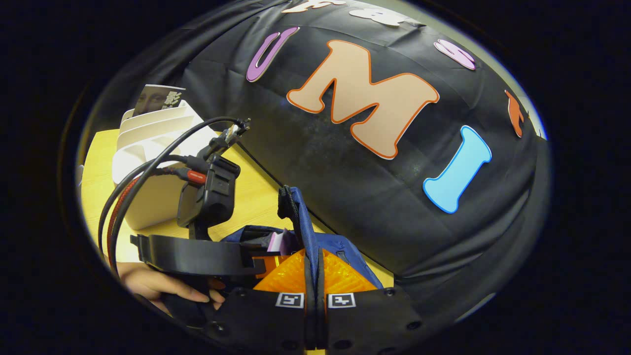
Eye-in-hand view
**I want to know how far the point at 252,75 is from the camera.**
~42.4 centimetres

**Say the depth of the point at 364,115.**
~38.6 centimetres

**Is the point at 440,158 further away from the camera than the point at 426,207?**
no

